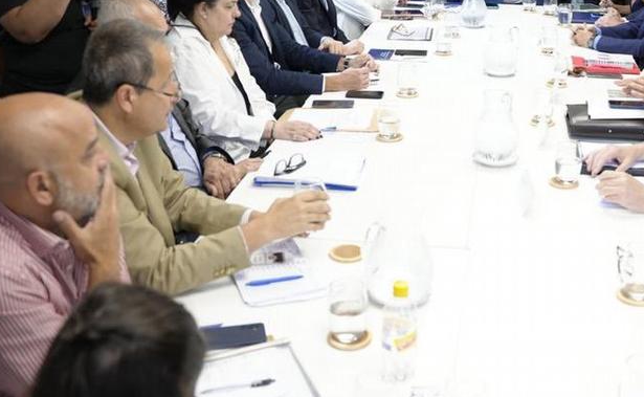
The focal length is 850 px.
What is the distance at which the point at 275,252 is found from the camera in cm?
211

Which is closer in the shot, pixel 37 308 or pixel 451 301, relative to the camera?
pixel 37 308

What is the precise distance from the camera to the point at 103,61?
2097mm

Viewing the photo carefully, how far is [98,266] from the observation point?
1.71 metres

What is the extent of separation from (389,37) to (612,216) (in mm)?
2737

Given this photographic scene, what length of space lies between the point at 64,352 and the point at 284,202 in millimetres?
1024

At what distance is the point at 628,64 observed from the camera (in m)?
4.13

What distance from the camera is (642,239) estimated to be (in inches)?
84.8

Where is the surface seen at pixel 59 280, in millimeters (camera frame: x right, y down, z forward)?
(-472, 145, 1646)

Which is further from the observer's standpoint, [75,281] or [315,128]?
[315,128]

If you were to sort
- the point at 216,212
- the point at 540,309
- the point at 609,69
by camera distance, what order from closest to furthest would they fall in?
the point at 540,309, the point at 216,212, the point at 609,69

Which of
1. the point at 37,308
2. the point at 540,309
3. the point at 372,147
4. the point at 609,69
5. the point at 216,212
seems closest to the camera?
the point at 37,308

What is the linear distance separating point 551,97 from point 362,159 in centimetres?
99

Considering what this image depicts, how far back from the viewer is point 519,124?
3174mm

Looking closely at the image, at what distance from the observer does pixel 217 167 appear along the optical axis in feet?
9.53

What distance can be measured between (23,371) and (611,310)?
1.16 meters

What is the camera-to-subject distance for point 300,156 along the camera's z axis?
2.73m

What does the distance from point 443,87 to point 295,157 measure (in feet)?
3.89

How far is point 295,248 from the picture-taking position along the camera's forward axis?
2134 mm

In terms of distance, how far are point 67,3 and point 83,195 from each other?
1.71 m

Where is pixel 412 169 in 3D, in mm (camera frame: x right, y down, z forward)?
(284, -92, 2678)

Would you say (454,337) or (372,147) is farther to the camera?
(372,147)

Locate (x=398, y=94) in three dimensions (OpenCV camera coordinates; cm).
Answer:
(32, -43, 354)
